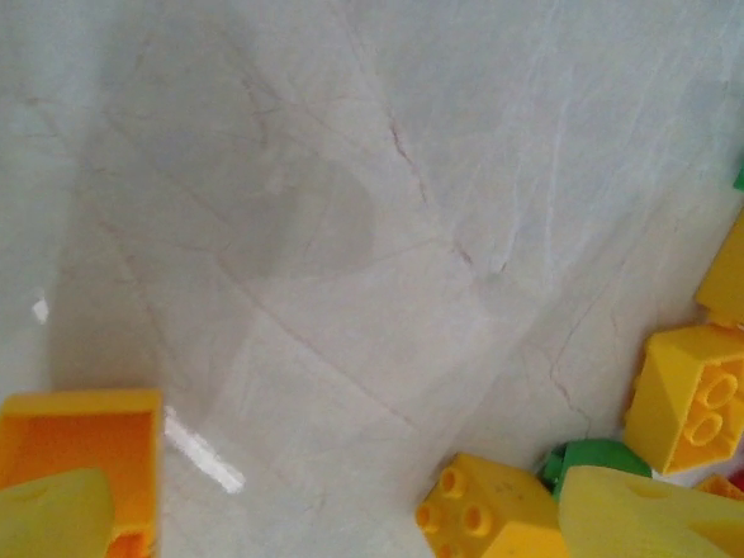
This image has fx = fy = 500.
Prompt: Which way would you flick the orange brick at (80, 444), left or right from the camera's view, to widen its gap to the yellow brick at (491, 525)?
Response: left

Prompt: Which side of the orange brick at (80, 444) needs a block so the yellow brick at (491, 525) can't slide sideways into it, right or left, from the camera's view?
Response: right

